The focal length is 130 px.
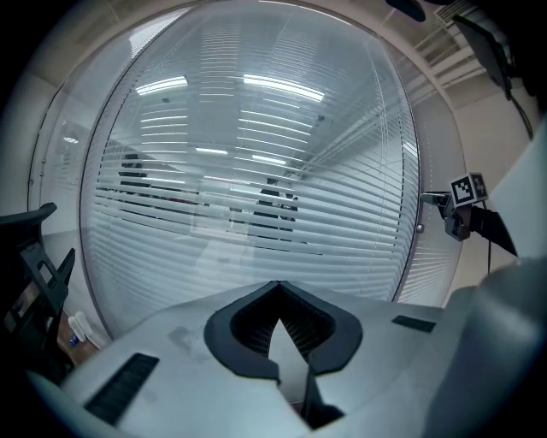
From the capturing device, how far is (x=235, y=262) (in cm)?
26.9

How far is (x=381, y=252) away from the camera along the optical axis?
0.327m

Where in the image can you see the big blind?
(255, 188)

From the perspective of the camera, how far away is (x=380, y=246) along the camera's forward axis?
1.066ft

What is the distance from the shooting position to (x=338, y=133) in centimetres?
26.7
